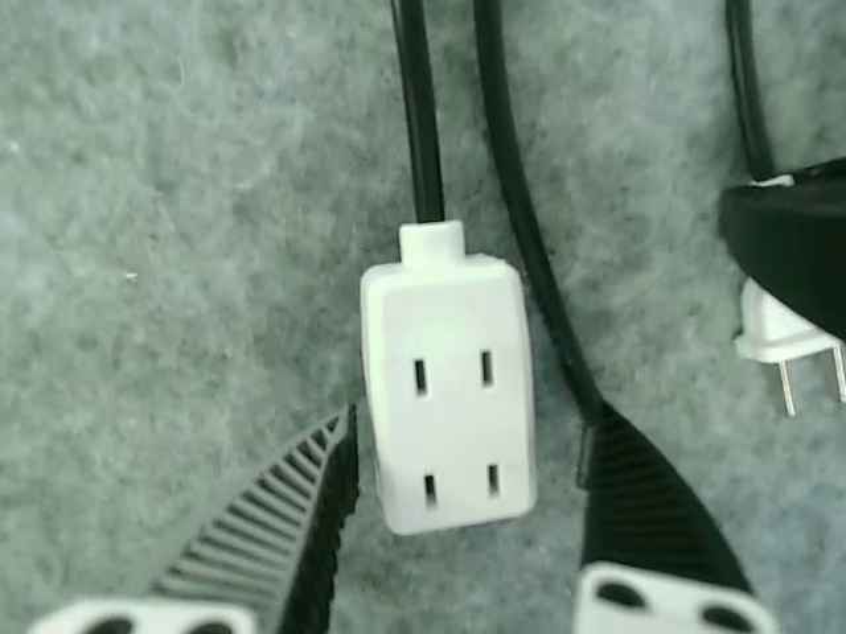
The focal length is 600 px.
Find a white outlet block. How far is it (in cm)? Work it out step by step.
Pixel: (450, 395)
Endpoints: (431, 222), (465, 524)
Size in pixels = √((465 − 431)² + (524 − 222)²) = 304 px
Actual size ≈ 5.5 cm
Depth = focal length × actual size ÷ size in pixels = 600 × 5.5 ÷ 304 = 10.9 cm
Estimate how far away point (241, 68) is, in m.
0.112
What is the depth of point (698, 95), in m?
0.127
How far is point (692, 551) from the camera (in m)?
0.080
